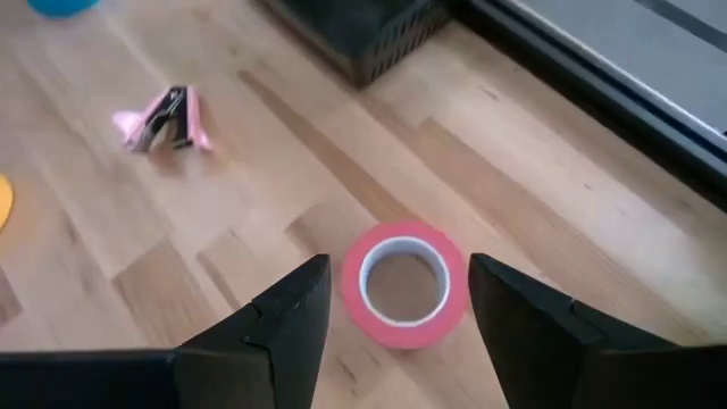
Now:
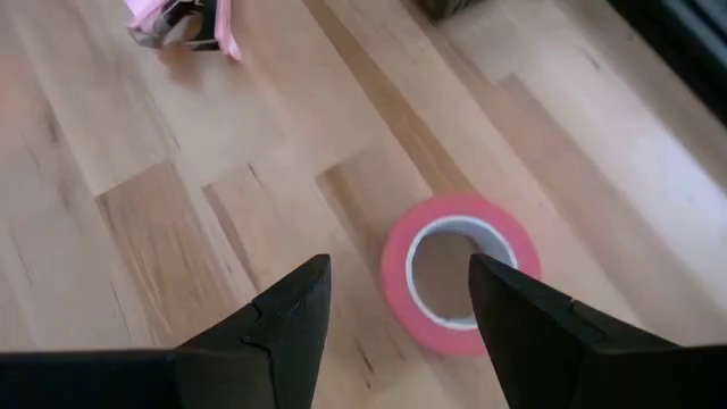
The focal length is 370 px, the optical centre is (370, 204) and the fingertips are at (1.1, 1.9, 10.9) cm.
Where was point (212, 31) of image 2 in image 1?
[186, 131]
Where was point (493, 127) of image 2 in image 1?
[420, 161]
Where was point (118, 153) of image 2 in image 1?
[125, 242]
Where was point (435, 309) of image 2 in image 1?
[392, 316]
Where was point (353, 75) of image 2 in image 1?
[302, 143]
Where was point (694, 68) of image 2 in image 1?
[566, 83]
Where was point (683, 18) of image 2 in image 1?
[545, 48]
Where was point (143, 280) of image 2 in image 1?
[158, 341]
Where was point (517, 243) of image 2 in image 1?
[447, 249]
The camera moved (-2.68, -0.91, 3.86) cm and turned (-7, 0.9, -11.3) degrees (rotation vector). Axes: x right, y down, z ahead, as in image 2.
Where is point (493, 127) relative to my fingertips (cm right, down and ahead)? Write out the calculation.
Match in image 1: (420, 161)
Lens distortion: small
Without the rotation = (420, 161) rotated by (7, -0.9, 11.3) degrees = (427, 125)
Parallax in x = 427 − 493 = -66 px
Pixels from centre = 427 − 370 = 57 px
Depth = (focal length × move right − pixels from centre × move ahead) ÷ parallax = (370 × (-2.68) − 57 × 3.86) ÷ (-66) = (-991.6 − 220.02) ÷ (-66) = -1211.62 ÷ (-66) = 18.4 cm
Right of the camera = (x − centre x) × depth ÷ focal length = (493 − 370) × 18.4 ÷ 370 = 6.1 cm
Down from the camera = (y − centre y) × depth ÷ focal length = (127 − 204) × 18.4 ÷ 370 = -3.8 cm
Offset = (right, down, depth) − fingertips = (6.1, -3.8, 18.4) − (1.1, 1.9, 10.9) = (5.0, -5.7, 7.5) cm
Between the fingers? no
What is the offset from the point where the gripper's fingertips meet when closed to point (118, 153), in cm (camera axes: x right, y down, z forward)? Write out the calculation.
Match in image 1: (125, 242)
Lens distortion: small
Without the rotation = (125, 242) rotated by (7, -0.9, 11.3) degrees = (118, 147)
Parallax in y = 147 − 153 = -6 px, too small to triangulate
Depth ≈ 17.5 cm
Right of the camera ≈ -12.1 cm
Down from the camera ≈ -2.4 cm
Offset = (right, down, depth) − fingertips = (-12.1, -2.4, 17.5) − (1.1, 1.9, 10.9) = (-13.2, -4.3, 6.6) cm
Between the fingers? no
